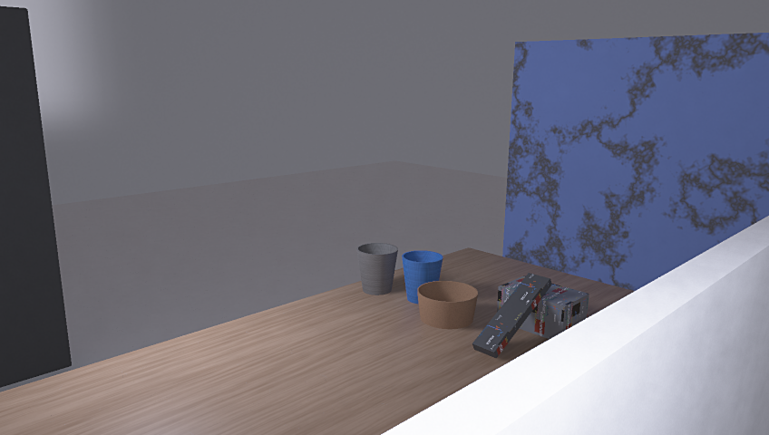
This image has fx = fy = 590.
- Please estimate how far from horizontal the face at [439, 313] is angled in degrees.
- approx. 83 deg
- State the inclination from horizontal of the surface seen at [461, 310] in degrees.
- approx. 83 deg
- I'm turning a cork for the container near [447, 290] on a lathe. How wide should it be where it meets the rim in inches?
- approx. 3.9 inches
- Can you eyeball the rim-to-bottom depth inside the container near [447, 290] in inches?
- approx. 1.8 inches
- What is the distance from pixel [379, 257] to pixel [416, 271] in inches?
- approx. 3.1 inches
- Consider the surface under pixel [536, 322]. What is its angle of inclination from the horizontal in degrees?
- approx. 90 deg
